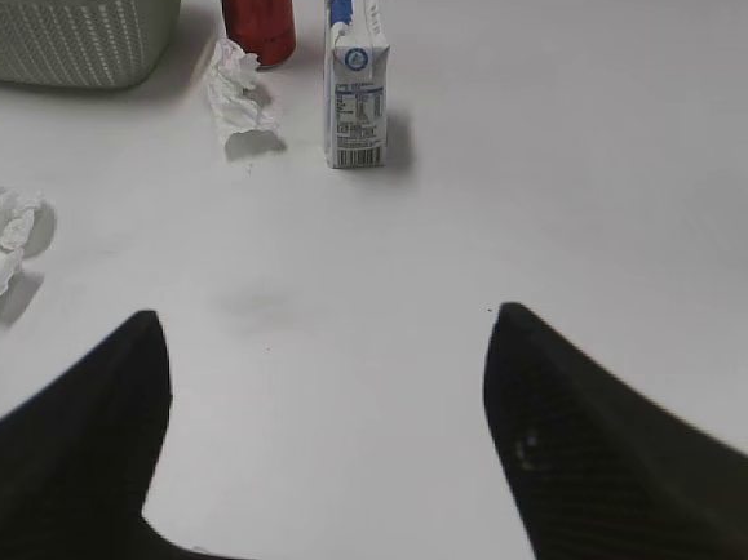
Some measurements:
(1) After a horizontal mirror of the image, is the tissue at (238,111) found to the left or right of the milk?
A) right B) left
Solution: A
(2) Suppose I rotate this shot 90° clockwise to make it portrait. Will the milk sit higher or lower in the frame than the tissue?
A) lower B) higher
Solution: A
